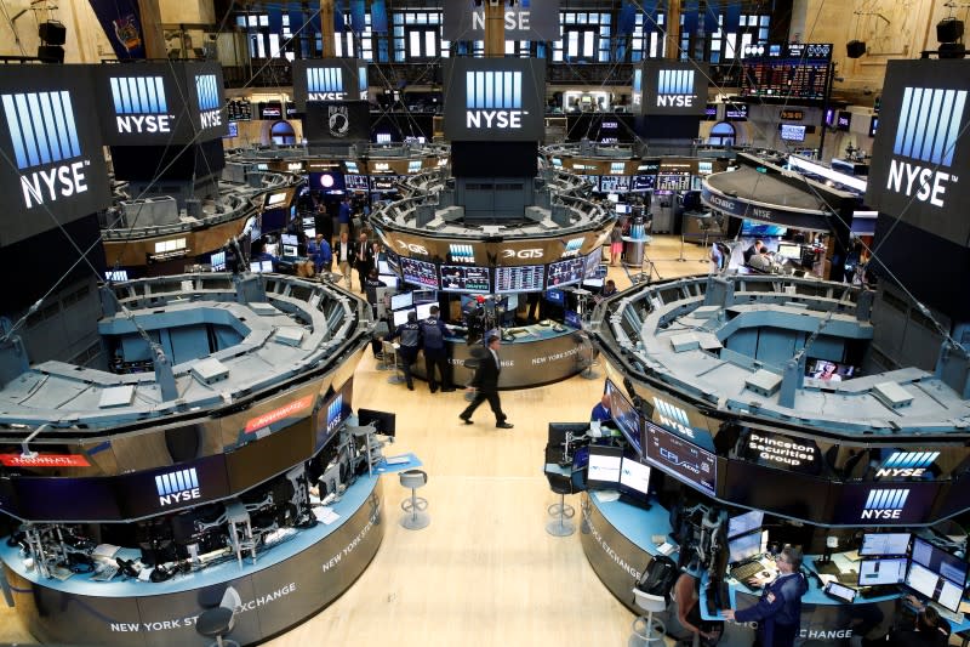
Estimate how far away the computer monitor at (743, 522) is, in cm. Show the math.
Endpoints: (728, 528), (763, 517)
Actual span ≈ 38.4 cm
Span in the image = √((763 − 728)² + (528 − 517)²) = 37 px
Focal length ≈ 690 px
Distance = focal length × actual span ÷ span in the image = 690 × 38.4 ÷ 37 = 716.1 cm
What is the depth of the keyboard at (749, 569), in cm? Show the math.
Endpoints: (731, 576), (762, 565)
Actual span ≈ 34.5 cm
Span in the image = √((762 − 731)² + (576 − 565)²) = 33 px
Distance = focal length × actual span ÷ span in the image = 690 × 34.5 ÷ 33 = 721.4 cm
